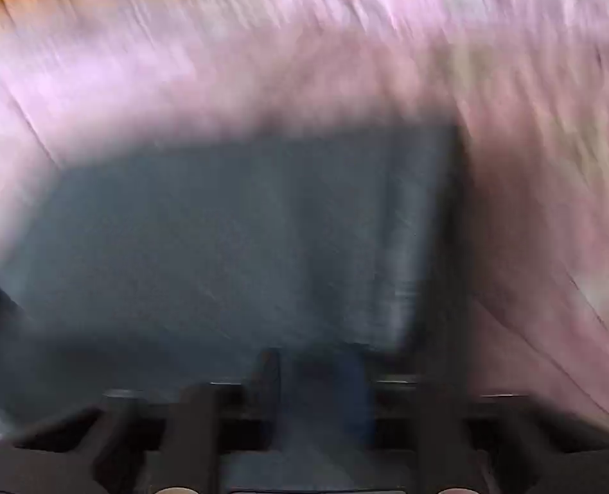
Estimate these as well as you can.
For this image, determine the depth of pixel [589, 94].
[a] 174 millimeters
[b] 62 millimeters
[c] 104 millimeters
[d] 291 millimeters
d

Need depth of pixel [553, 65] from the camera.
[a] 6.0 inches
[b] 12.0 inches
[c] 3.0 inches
b

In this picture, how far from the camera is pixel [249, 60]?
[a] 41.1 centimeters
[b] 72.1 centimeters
a

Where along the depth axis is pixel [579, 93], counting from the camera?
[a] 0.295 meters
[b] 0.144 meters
a

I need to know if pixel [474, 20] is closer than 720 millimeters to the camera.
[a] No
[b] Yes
b

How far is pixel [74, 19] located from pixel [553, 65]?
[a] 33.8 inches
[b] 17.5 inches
b

